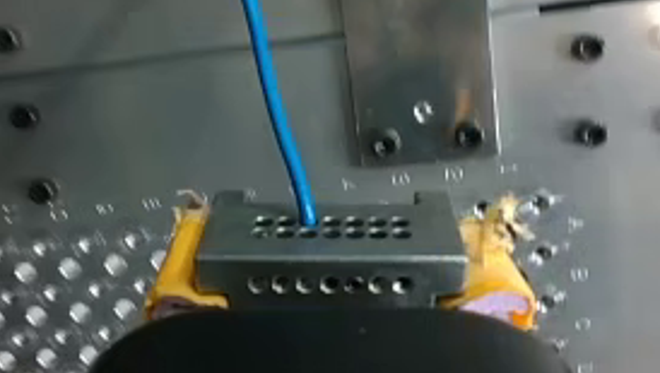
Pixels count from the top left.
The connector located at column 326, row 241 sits 11.4 cm from the camera.
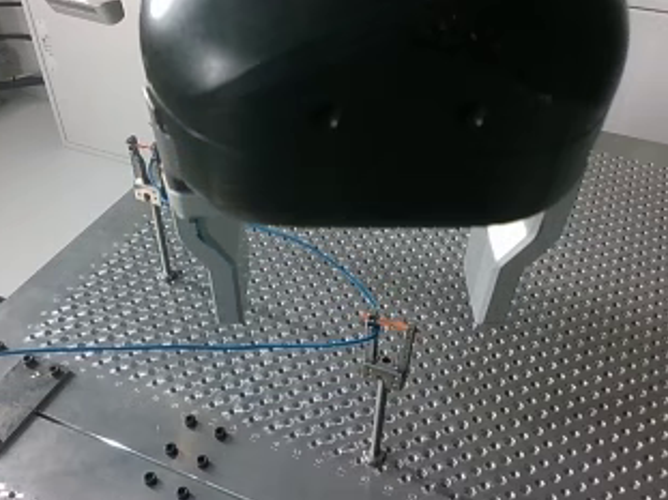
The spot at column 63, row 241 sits 178.2 cm from the camera.
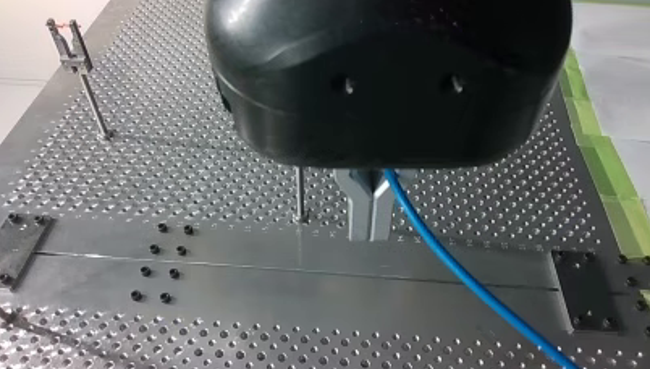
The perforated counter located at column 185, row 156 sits 66.2 cm from the camera.
